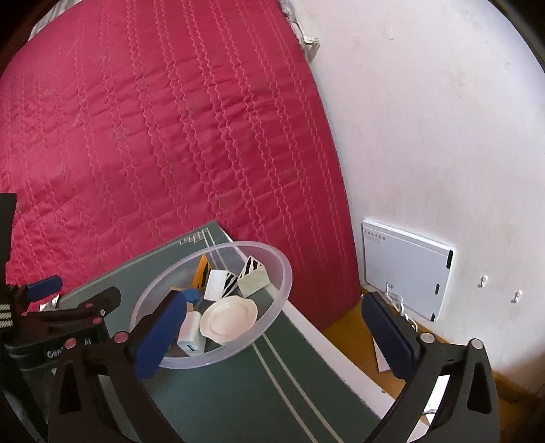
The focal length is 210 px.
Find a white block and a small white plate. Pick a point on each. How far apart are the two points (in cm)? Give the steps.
White block: pixel (252, 279), depth ≈ 25.8 cm
Small white plate: pixel (231, 316), depth ≈ 20.8 cm
Difference in the image plane ≈ 3.5 cm
Depth difference = 25.8 − 20.8 = 5.0 cm
Distance = √(difference in the image plane² + depth difference²) = √(3.5² + 5.0²) = 6.1 cm
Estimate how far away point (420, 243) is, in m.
0.554
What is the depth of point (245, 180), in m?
0.619
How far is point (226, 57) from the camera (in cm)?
48.3
